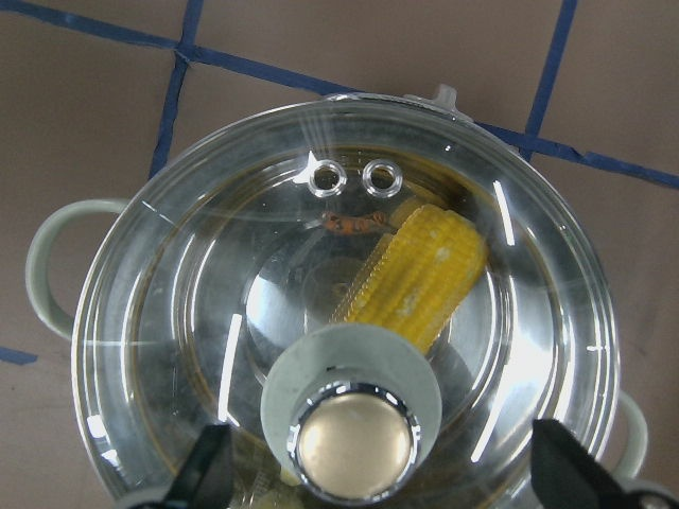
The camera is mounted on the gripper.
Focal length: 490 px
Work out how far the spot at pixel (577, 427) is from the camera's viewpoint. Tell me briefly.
Approximately 231 mm.
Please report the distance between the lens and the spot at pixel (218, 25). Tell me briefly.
Estimated at 324 mm.
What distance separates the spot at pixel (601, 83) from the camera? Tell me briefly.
Depth: 334 mm.
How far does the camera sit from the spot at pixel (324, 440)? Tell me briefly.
Roughly 161 mm.
